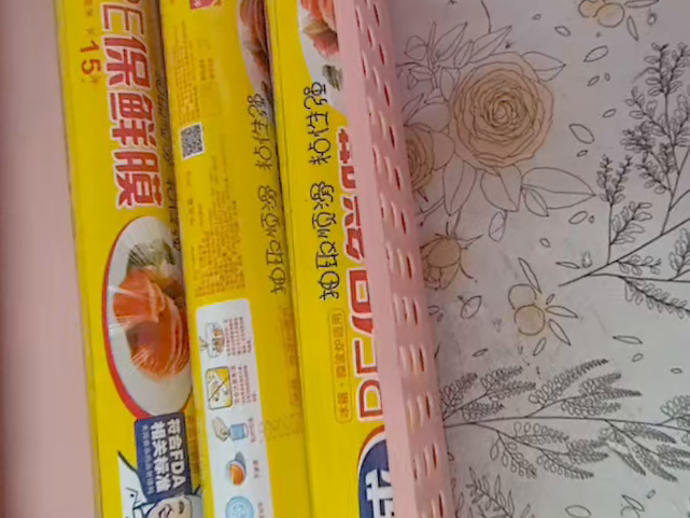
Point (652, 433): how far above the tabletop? 0.0 centimeters
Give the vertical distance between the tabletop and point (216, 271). 4.0 centimeters
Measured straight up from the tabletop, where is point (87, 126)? 4.4 centimeters
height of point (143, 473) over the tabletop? 3.7 centimeters
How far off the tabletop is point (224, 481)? 3.9 centimeters
